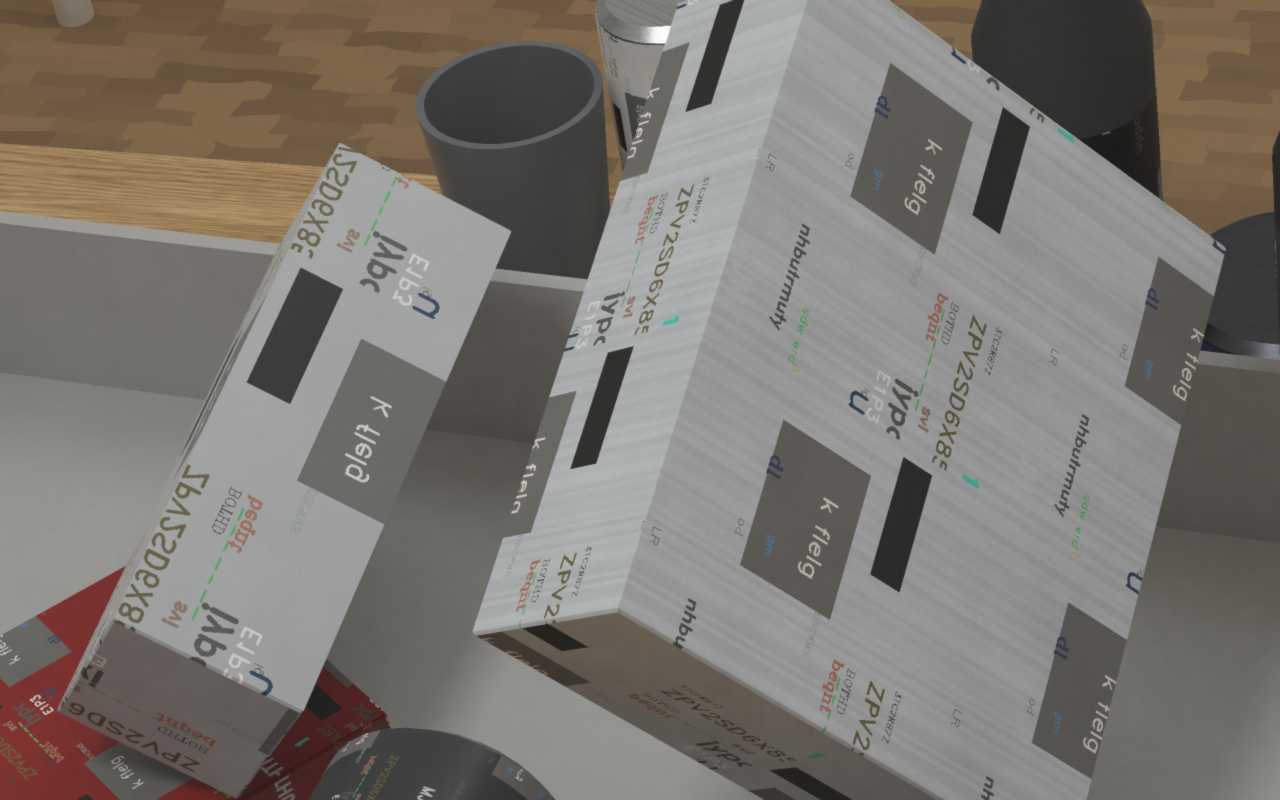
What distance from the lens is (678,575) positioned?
98.6 cm

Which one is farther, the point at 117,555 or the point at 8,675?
the point at 117,555

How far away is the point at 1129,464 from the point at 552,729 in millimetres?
238

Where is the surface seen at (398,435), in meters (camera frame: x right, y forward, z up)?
(-0.075, 1.196, -0.011)

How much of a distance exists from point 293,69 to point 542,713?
5.288 feet

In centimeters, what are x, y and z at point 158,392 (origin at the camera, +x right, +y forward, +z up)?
(-17.7, 140.9, 0.3)

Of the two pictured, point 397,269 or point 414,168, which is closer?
point 397,269

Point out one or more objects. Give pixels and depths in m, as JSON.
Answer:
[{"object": "cup", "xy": [528, 174], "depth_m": 1.325}]

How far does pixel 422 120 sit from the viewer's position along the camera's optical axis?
1.336m

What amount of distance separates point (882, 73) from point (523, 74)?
332mm

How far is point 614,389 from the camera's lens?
1024 millimetres

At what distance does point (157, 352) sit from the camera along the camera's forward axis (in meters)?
1.396

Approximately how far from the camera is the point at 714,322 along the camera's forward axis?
1007 millimetres

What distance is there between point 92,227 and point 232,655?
0.280 metres

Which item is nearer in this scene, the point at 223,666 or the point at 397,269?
the point at 223,666

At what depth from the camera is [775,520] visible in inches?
39.76

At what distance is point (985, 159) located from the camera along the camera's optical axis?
107.9 cm

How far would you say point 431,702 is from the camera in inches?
49.54
